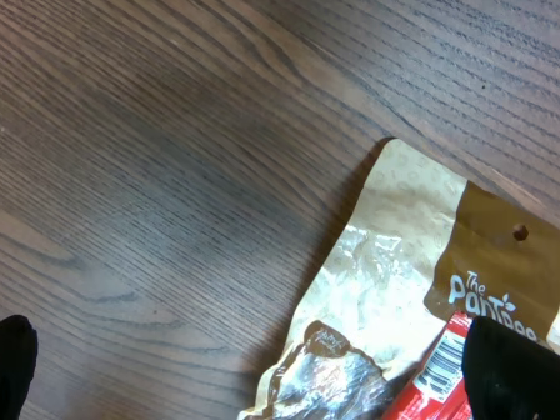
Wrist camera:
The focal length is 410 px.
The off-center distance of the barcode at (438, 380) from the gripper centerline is 9.0 cm right.
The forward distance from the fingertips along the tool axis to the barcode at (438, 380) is 5.8 cm.
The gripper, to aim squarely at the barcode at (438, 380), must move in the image down.
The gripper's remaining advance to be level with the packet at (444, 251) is 9.0 cm.
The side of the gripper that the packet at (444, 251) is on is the right.
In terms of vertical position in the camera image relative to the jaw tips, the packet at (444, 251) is further up.
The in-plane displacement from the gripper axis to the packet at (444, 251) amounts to 9.5 cm right and 3.5 cm down.
